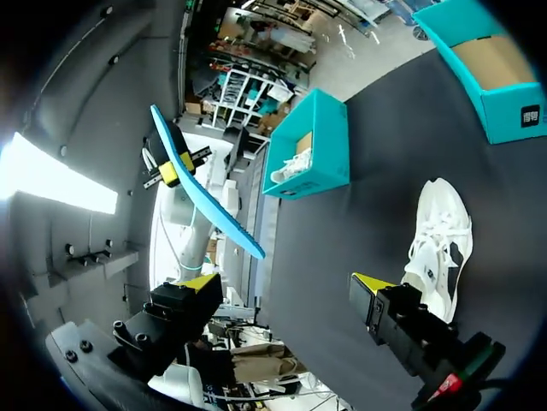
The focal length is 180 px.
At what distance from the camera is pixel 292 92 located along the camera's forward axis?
291.3cm

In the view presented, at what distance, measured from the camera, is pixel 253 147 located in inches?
167.96

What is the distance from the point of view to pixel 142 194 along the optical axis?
359.4 centimetres

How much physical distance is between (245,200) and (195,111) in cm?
404.2

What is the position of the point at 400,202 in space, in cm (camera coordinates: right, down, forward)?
(24.8, -1.8, 33.6)

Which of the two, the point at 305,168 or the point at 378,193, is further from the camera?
the point at 305,168

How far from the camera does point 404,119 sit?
329 millimetres

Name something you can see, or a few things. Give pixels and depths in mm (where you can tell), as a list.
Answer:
- white shoe (440, 240): 181 mm
- blue insole (205, 201)

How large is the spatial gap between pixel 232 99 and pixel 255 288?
3.71m

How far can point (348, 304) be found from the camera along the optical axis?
0.41 m

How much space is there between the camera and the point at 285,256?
2.559ft

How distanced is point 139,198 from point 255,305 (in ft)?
14.65

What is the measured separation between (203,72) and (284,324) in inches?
145.08

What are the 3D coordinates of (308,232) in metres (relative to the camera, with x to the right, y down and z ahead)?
(0.079, 0.079, 0.642)

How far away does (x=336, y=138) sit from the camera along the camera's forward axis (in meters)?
0.48

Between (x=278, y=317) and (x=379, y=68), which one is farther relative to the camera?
(x=379, y=68)

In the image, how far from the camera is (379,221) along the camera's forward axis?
0.38m

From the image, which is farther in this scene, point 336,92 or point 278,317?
point 336,92
